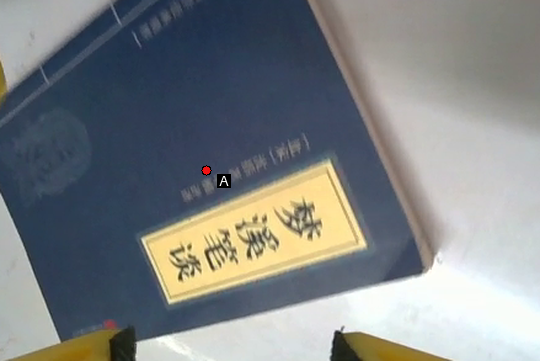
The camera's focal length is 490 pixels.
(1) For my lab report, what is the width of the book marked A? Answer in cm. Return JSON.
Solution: {"estimate_cm": 13.4}
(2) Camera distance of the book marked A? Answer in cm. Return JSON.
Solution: {"estimate_cm": 18.7}
